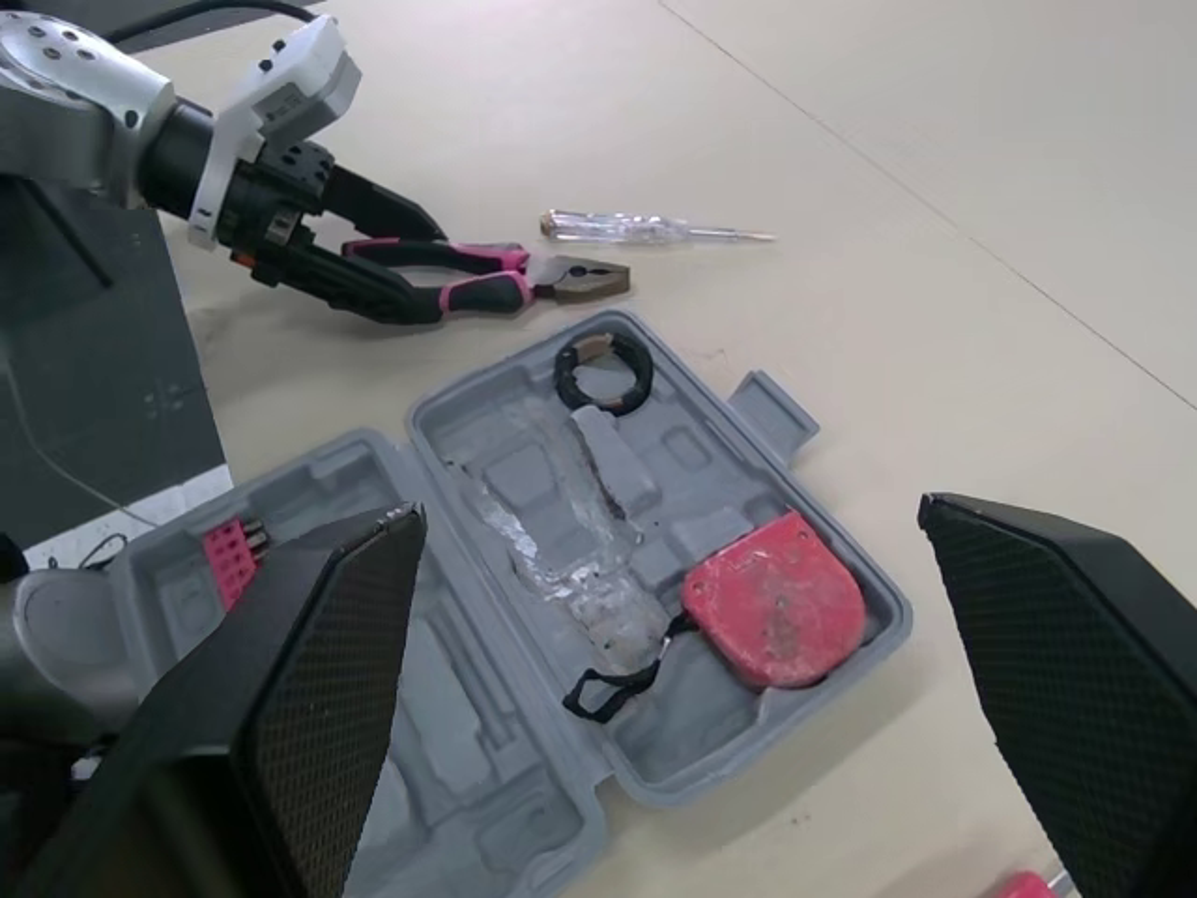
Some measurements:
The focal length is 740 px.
The black tape roll located at (601, 345) lies at a distance from the strap located at (629, 683) of about 6.3 inches.
The real-world width of the black tape roll located at (601, 345) is close to 1.7 inches.
Ranking the strap located at (629, 683) and the black tape roll located at (601, 345) by depth, the farther comes out as the black tape roll.
